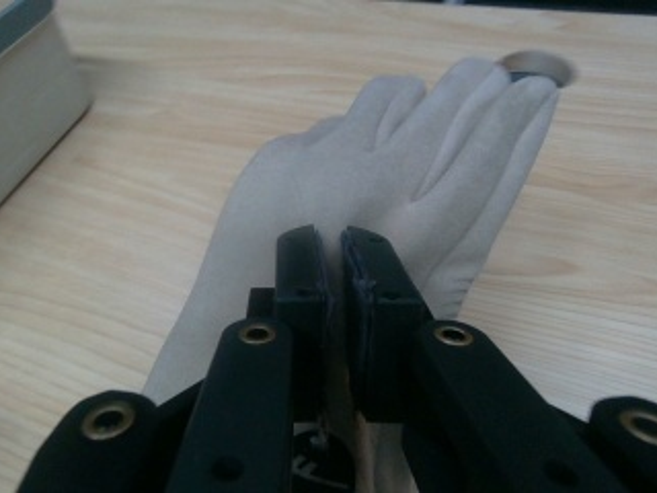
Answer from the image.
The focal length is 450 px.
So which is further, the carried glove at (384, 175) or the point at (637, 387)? The point at (637, 387)
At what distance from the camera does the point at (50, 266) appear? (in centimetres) Around 23.7 cm
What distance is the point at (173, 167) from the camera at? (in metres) Around 0.281 m
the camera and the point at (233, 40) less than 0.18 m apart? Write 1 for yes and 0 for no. 0
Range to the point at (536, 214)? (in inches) Around 9.7 in
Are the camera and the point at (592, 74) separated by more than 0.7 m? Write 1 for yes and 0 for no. 0
